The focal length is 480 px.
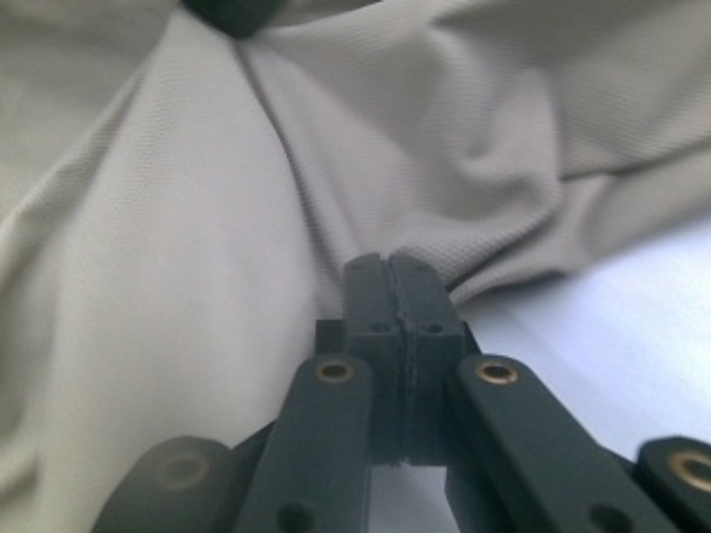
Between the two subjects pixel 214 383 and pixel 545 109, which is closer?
pixel 214 383

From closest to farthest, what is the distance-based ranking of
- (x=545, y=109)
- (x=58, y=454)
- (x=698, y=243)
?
(x=58, y=454), (x=698, y=243), (x=545, y=109)

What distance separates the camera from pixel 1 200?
5.12 inches

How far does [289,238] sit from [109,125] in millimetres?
67

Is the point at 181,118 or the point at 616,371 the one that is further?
the point at 181,118

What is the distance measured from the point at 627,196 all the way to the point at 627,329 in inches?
1.61

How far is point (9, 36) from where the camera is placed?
0.16 metres

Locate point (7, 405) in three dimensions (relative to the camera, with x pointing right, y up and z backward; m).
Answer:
(-0.075, -0.030, -0.102)

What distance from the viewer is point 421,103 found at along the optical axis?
131 mm

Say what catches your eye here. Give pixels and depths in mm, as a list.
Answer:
- cloth (92, 223): 107 mm

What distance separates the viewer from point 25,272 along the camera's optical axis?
0.367 ft

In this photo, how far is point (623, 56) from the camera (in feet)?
0.43

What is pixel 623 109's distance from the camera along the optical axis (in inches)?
5.16

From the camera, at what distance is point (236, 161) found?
0.12 meters

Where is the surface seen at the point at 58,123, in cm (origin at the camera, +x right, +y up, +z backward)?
(-9.4, 4.5, -14.8)

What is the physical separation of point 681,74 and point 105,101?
16.8 cm

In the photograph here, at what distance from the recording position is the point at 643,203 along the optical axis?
12.1 centimetres
